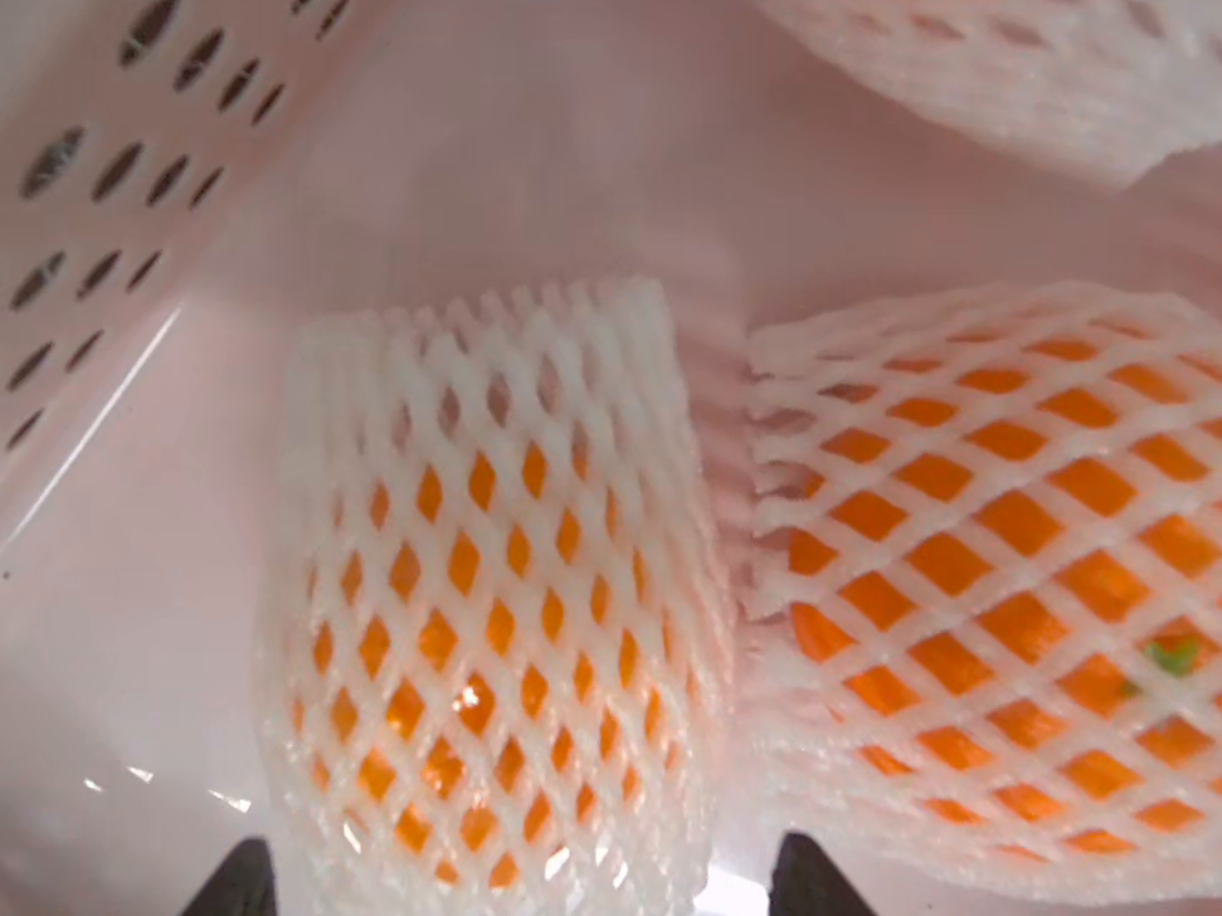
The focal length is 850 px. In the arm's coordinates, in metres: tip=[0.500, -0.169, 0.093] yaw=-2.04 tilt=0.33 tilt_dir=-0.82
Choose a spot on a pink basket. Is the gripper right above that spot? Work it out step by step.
Pink basket: pixel (47, 267)
Spot straight below the gripper: (508, 794)
Gap right in the image: about -0.051 m
Gap up in the image: about 0.063 m
Image right, in the arm's axes = (cos(yaw), sin(yaw)) = (cos(-2.04), sin(-2.04)) = (-0.452, -0.892)
Image up, in the arm's axes = (-sin(yaw), cos(yaw)) = (0.892, -0.452)
Move = gap right * image right + gap up * image up = -0.051 * (-0.452, -0.892) + 0.063 * (0.892, -0.452) = (0.079, 0.017) m
Goal = tip + move = (0.500, -0.169) + (0.079, 0.017) = (0.579, -0.152) m
Length of the move = sqrt(0.079^2 + 0.017^2) = 0.081 m
Lined up (within 0.02 m)? 0.081 >= 0.02, so no
